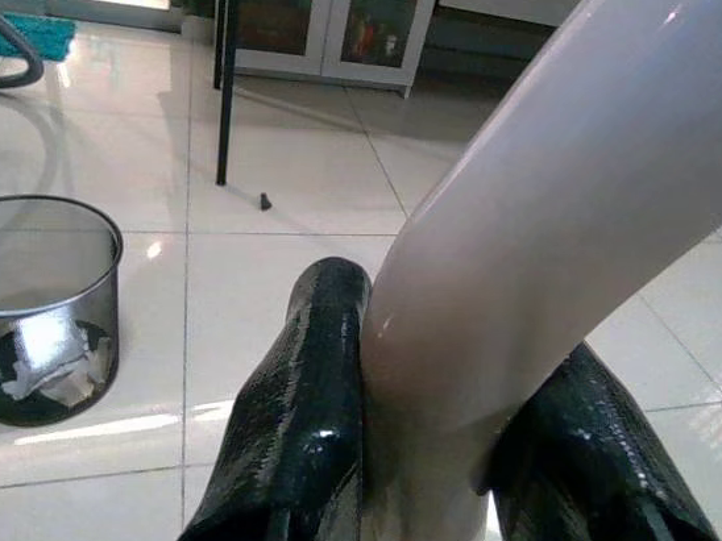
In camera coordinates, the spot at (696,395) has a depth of 105.3 centimeters.
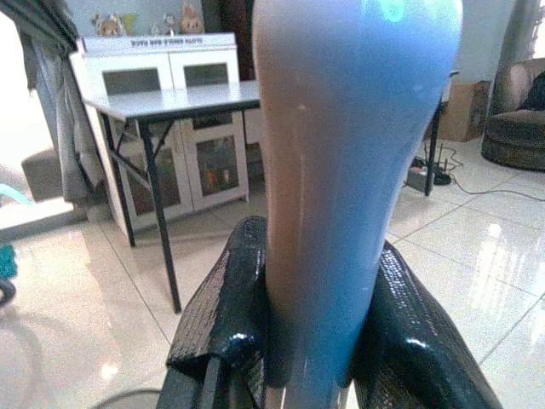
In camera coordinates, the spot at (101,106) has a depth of 107.1 centimeters.
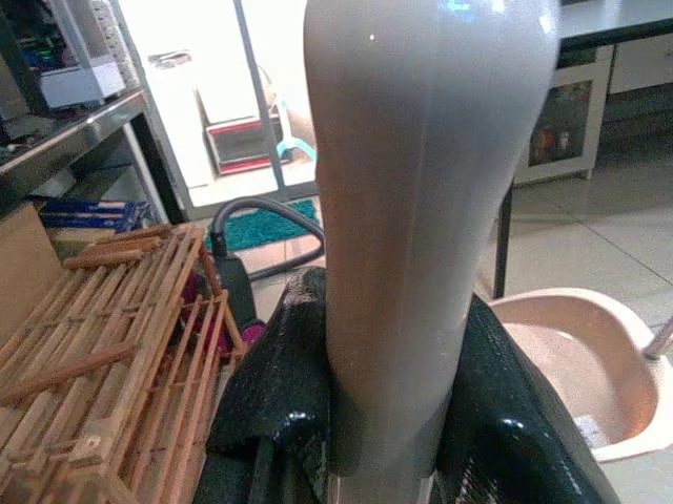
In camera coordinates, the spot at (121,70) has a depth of 137.0 centimeters.
